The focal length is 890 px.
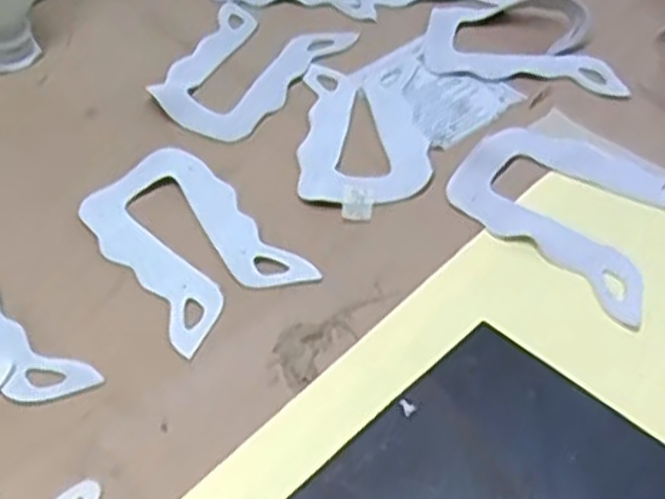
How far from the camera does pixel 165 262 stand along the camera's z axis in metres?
0.451

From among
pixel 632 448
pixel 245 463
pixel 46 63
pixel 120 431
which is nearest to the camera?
pixel 632 448

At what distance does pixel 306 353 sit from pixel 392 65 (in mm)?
222

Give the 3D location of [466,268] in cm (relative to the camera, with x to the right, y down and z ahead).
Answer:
(6.8, 0.9, 44.8)

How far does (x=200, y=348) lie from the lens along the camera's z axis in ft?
1.350

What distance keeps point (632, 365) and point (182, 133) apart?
276 mm

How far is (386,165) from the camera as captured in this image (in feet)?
1.591

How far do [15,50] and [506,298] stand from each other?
35.4cm

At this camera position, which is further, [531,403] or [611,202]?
[611,202]

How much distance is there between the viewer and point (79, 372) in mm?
407

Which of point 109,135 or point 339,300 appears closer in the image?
point 339,300

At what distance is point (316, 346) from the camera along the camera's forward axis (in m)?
0.414

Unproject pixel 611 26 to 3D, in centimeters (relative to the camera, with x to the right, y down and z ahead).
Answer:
(17.7, -14.1, 55.3)

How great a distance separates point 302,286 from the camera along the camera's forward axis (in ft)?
1.419

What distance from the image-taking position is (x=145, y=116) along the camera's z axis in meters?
0.526

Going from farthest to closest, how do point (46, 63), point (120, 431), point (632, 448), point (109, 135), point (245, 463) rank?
1. point (46, 63)
2. point (109, 135)
3. point (245, 463)
4. point (120, 431)
5. point (632, 448)

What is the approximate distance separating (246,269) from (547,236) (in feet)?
0.497

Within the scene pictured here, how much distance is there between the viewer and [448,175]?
476mm

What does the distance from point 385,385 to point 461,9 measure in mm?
274

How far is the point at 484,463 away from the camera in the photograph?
344mm

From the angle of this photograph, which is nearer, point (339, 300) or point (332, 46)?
point (339, 300)

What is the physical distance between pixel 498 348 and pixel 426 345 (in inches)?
2.36

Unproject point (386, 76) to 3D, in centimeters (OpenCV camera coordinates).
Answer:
(3.4, -10.7, 54.4)
